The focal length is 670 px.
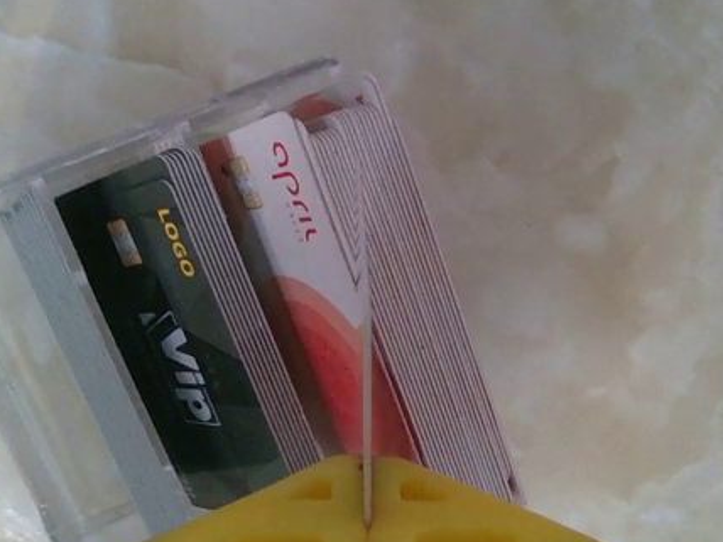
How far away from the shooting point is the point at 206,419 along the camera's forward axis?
0.520 ft

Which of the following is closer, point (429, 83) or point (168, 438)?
point (168, 438)

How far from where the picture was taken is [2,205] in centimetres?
13.3

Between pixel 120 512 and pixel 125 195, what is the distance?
11.1 cm

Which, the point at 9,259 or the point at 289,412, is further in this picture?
the point at 9,259

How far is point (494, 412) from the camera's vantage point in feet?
0.43

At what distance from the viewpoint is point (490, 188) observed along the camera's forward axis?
0.20m

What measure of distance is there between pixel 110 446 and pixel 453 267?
11.2cm

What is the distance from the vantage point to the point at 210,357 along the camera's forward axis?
0.480ft

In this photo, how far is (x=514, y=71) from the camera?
200 millimetres

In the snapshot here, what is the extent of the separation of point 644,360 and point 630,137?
0.07 m

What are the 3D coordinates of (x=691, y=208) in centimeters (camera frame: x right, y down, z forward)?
(10.9, -2.1, 21.8)

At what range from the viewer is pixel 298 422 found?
0.474ft

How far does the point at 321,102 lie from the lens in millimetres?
120

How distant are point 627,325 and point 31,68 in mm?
198

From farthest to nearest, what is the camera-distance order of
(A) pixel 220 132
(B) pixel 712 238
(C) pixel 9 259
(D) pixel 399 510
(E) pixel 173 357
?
(B) pixel 712 238, (C) pixel 9 259, (E) pixel 173 357, (A) pixel 220 132, (D) pixel 399 510

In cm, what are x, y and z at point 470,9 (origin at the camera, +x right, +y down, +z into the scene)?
(3.2, -7.8, 19.4)
